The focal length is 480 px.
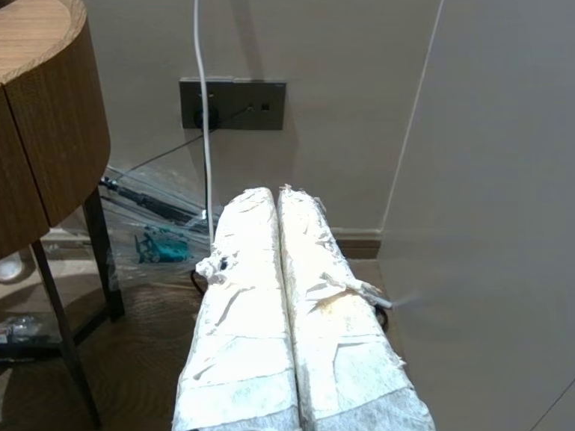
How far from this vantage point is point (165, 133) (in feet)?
2.716

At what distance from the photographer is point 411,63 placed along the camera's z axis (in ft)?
2.574

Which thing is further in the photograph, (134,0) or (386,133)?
(386,133)

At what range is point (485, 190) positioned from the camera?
23.62 inches

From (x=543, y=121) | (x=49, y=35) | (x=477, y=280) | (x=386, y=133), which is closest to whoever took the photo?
(x=49, y=35)

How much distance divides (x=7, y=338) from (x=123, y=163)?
380 mm

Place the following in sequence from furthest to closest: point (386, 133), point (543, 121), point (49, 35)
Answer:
point (386, 133) > point (543, 121) > point (49, 35)

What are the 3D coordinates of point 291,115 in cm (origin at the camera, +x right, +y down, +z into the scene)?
(0.4, -16.8, 82.8)

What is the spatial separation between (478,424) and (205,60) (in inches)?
24.89

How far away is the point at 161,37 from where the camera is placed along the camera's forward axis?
2.355 feet

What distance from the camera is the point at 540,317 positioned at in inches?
19.42

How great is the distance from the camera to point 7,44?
406mm

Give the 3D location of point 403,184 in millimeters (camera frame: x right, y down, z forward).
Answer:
(200, -54, 883)

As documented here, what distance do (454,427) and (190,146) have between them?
603 millimetres

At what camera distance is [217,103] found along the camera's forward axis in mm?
796

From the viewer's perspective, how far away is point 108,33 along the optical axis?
0.706 m

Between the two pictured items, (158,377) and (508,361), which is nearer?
(508,361)

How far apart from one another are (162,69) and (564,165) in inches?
22.18

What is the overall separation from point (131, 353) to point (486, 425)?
0.561 m

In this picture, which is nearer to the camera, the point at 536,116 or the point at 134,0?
the point at 536,116

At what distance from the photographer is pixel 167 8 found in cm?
69.1

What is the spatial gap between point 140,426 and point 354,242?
0.551 m

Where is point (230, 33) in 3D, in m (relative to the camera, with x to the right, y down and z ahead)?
(-0.088, -0.273, 0.726)
